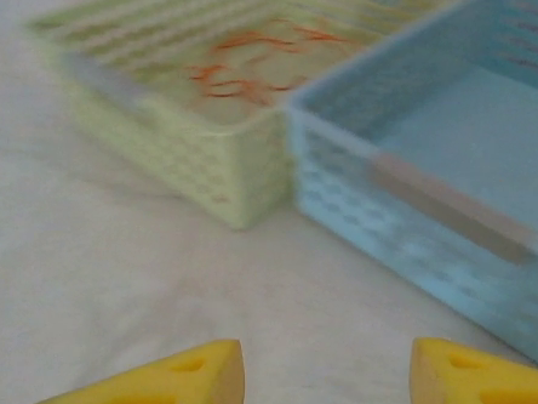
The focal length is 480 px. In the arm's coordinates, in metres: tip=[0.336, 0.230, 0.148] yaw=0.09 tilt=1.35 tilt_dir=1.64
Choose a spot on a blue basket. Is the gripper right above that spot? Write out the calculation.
Blue basket: at (511, 152)
Going straight down, the gripper lands: below the picture
Error right in the picture ≈ 0.152 m
Error up in the picture ≈ 0.247 m
Picture right, in the arm's axes = (cos(yaw), sin(yaw)) = (cos(0.09), sin(0.09)) = (0.996, 0.090)
Picture up, in the arm's axes = (-sin(yaw), cos(yaw)) = (-0.090, 0.996)
Move = error right × picture right + error up × picture up = 0.152 × (0.996, 0.090) + 0.247 × (-0.090, 0.996) = (0.129, 0.260) m
Goal = tip + move = (0.336, 0.230) + (0.129, 0.260) = (0.465, 0.490) m
Length of the move = √(0.129² + 0.260²) = 0.290 m
Lined up (within 0.02 m)? 0.290 ≥ 0.02, so no
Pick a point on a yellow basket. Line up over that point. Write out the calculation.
Yellow basket: at (124, 49)
Going straight down, the gripper lands: below the picture
Error right in the picture ≈ -0.159 m
Error up in the picture ≈ 0.324 m
Picture right, in the arm's axes = (cos(yaw), sin(yaw)) = (cos(0.09), sin(0.09)) = (0.996, 0.090)
Picture up, in the arm's axes = (-sin(yaw), cos(yaw)) = (-0.090, 0.996)
Move = error right × picture right + error up × picture up = -0.159 × (0.996, 0.090) + 0.324 × (-0.090, 0.996) = (-0.188, 0.308) m
Goal = tip + move = (0.336, 0.230) + (-0.188, 0.308) = (0.148, 0.538) m
Length of the move = √((-0.188)² + 0.308²) = 0.361 m
Lined up to begin with (within 0.02 m)? 0.361 ≥ 0.02, so no
